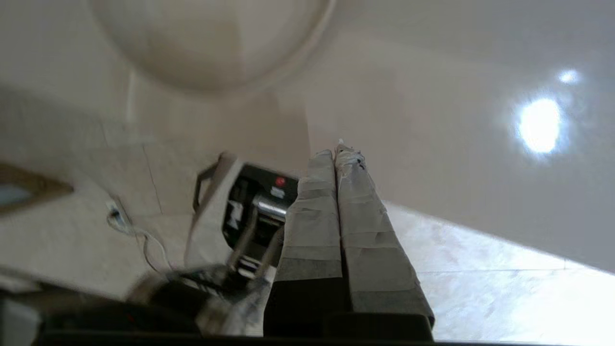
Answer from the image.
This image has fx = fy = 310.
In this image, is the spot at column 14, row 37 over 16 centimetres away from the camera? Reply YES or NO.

YES.

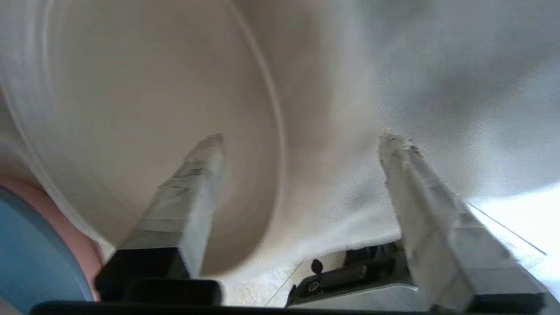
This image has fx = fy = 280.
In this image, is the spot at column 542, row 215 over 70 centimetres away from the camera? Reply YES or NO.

NO.

